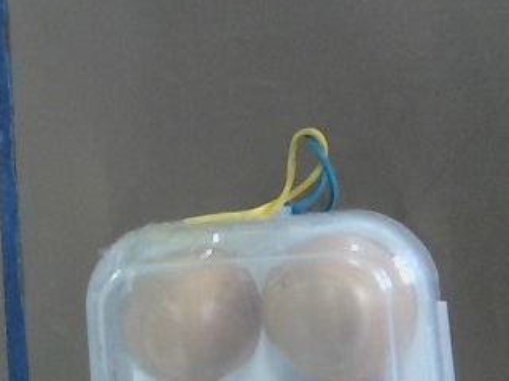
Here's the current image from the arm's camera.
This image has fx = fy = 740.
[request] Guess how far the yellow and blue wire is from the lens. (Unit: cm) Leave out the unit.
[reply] 25.8
